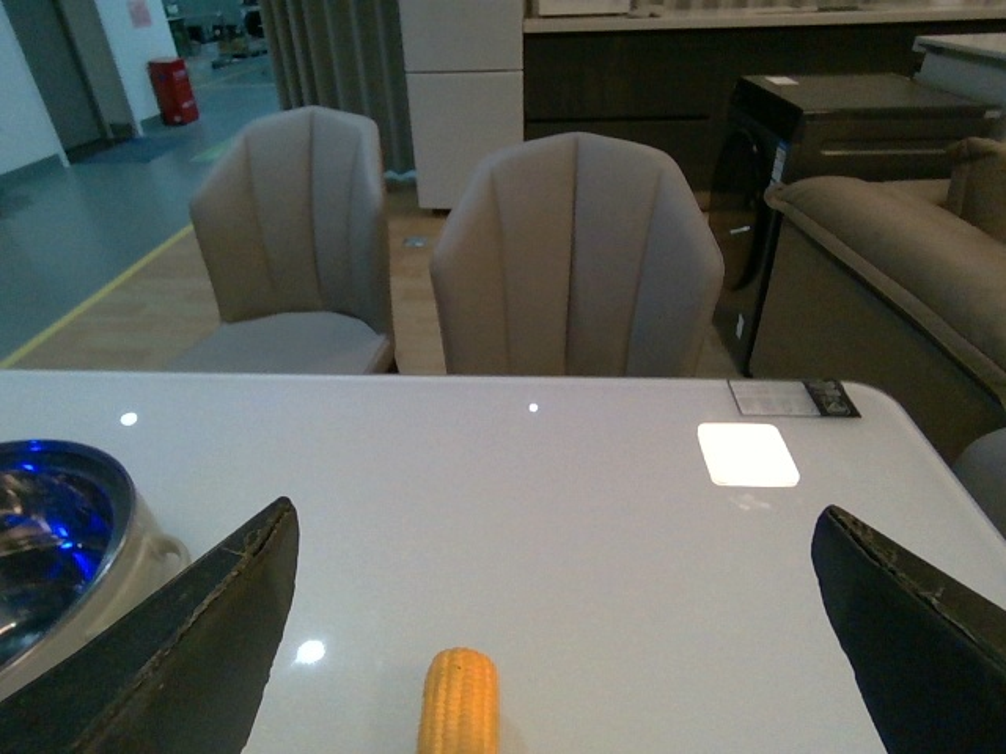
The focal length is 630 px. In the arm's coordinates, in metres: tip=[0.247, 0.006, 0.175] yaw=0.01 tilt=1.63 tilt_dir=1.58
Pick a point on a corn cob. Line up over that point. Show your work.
Corn cob: pixel (459, 702)
Where the gripper would land: below the picture
Gap right in the picture: about -0.043 m
Gap up in the picture: about 0.163 m
Picture right, in the arm's axes = (cos(yaw), sin(yaw)) = (cos(0.01), sin(0.01)) = (1.000, 0.010)
Picture up, in the arm's axes = (-sin(yaw), cos(yaw)) = (-0.010, 1.000)
Move = gap right * picture right + gap up * picture up = -0.043 * (1.000, 0.010) + 0.163 * (-0.010, 1.000) = (-0.045, 0.163) m
Target = tip + move = (0.247, 0.006) + (-0.045, 0.163) = (0.202, 0.169) m
Distance to move = sqrt((-0.045)^2 + 0.163^2) = 0.169 m
Lined up before the move (within 0.02 m)? 0.169 >= 0.02, so no
